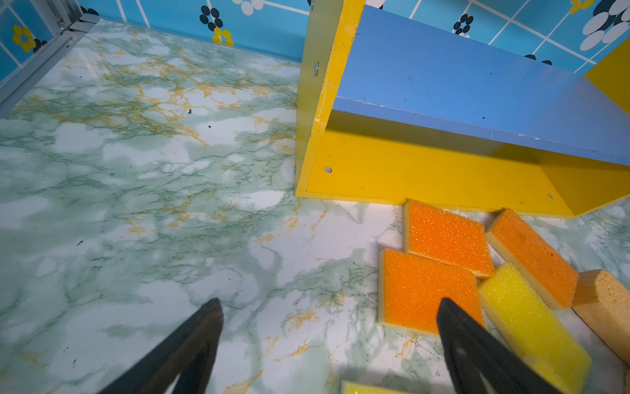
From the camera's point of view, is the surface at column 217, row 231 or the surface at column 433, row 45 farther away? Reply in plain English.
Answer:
Of the surface at column 433, row 45 and the surface at column 217, row 231, the camera is farther from the surface at column 433, row 45.
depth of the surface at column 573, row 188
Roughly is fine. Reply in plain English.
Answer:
The estimated depth of the surface at column 573, row 188 from the camera is 40 centimetres.
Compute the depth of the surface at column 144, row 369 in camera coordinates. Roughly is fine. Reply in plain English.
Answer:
In this image, the depth of the surface at column 144, row 369 is roughly 6 centimetres.
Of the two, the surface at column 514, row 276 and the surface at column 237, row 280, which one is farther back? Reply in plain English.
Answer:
Of the surface at column 514, row 276 and the surface at column 237, row 280, the camera is farther from the surface at column 514, row 276.
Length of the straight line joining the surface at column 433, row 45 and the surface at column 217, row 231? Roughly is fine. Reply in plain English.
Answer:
A string stretched from the surface at column 433, row 45 to the surface at column 217, row 231 would measure 34 centimetres.
